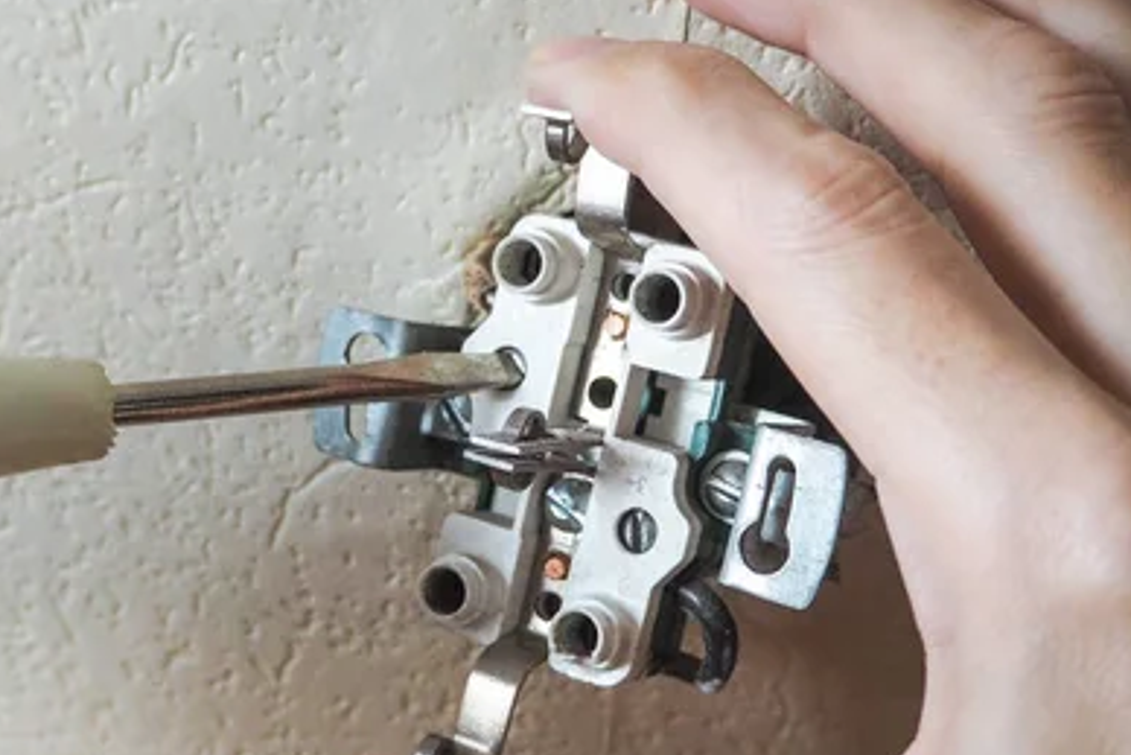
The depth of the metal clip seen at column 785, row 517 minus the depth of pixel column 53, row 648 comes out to -6.1cm.
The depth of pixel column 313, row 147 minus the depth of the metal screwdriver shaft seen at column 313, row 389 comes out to 5.3cm.
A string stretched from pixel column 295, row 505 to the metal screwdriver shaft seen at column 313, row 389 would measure 6.7cm.
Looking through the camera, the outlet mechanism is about 34.8cm away.
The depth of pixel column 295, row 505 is 39.1cm.
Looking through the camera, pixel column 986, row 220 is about 34.0cm away.
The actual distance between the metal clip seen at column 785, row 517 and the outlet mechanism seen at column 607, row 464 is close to 2.6cm.
